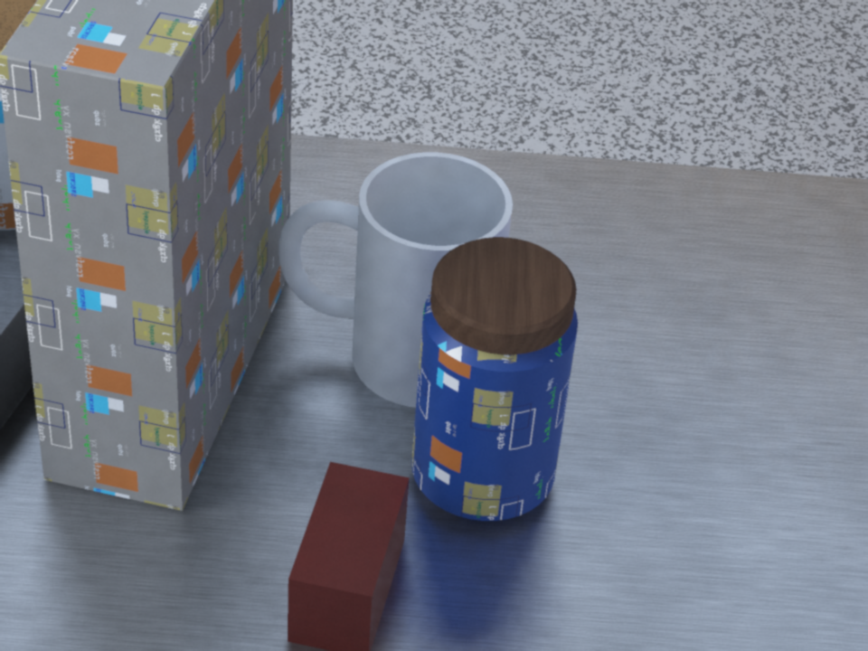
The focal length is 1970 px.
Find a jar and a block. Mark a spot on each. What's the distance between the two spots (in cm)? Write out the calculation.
Jar: at (494, 378), depth ≈ 78.8 cm
Block: at (347, 559), depth ≈ 78.2 cm
Difference across the image ≈ 9.2 cm
Depth difference = 78.8 - 78.2 = 0.6 cm
Total distance = √(difference across the image² + depth difference²) = √(9.2² + 0.6²) = 9.2 cm
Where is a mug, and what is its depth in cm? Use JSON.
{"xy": [394, 264], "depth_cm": 84.8}
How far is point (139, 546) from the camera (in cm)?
83.2
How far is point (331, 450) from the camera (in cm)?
87.9
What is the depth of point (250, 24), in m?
0.792
